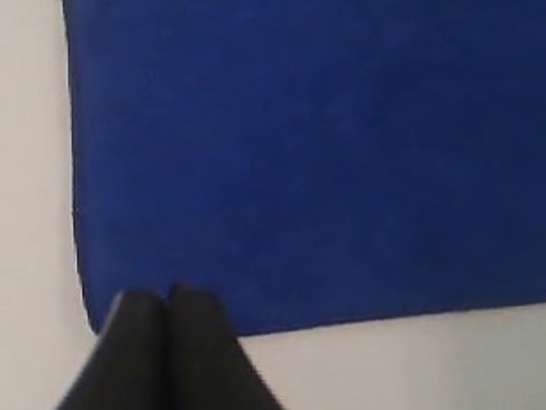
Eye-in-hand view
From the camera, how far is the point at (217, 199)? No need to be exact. 40 cm, roughly.
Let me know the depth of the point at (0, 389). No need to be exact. That's 36 cm.
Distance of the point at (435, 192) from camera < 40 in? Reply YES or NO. YES
